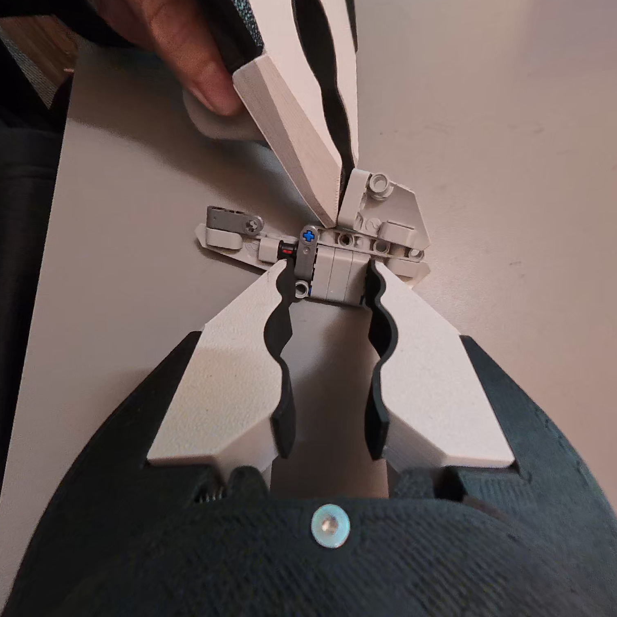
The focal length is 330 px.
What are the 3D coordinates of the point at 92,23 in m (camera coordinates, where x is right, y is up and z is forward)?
(-0.093, 0.123, 0.144)

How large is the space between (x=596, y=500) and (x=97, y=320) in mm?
178

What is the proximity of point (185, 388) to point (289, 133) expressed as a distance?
86 millimetres

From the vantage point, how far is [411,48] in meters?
0.169

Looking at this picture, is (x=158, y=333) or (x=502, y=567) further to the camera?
(x=158, y=333)

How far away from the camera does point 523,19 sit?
17.0 cm

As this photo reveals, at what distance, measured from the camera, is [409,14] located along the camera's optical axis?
17.2 cm

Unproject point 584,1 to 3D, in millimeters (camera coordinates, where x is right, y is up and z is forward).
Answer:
(158, 176, 171)

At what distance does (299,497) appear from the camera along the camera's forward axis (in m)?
0.145

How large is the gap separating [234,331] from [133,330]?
83mm

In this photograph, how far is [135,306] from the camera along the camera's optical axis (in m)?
0.156

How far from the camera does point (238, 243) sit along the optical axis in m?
0.148

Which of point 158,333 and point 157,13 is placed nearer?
point 157,13

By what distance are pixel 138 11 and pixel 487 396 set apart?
0.489 feet

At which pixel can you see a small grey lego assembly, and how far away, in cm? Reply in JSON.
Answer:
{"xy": [388, 209], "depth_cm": 13.6}

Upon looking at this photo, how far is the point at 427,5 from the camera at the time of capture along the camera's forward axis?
172mm

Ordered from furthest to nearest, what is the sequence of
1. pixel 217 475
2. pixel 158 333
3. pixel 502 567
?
pixel 158 333, pixel 217 475, pixel 502 567

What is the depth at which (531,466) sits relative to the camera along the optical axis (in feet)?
0.196

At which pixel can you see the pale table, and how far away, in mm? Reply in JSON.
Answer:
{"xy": [490, 73], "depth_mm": 167}
